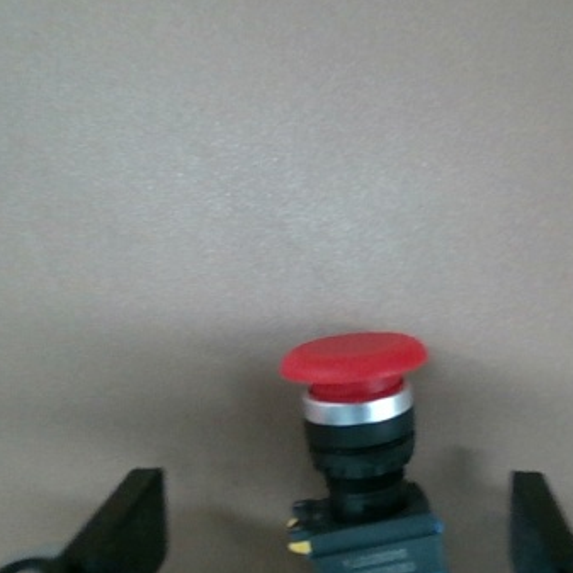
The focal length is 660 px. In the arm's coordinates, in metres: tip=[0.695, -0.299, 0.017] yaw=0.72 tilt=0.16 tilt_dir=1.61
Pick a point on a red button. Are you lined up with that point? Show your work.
Red button: pixel (346, 366)
Spot straight below the gripper: (338, 491)
Gap right in the picture ≈ 0.002 m
Gap up in the picture ≈ 0.033 m
Picture right, in the arm's axes = (cos(yaw), sin(yaw)) = (cos(0.72), sin(0.72)) = (0.752, 0.659)
Picture up, in the arm's axes = (-sin(yaw), cos(yaw)) = (-0.659, 0.752)
Move = gap right · picture right + gap up · picture up = 0.002 · (0.752, 0.659) + 0.033 · (-0.659, 0.752) = (-0.020, 0.026) m
Goal = tip + move = (0.695, -0.299) + (-0.020, 0.026) = (0.675, -0.273) m
Length of the move = √((-0.020)² + 0.026²) = 0.033 m
Lined up (within 0.02 m)? 0.033 ≥ 0.02, so no
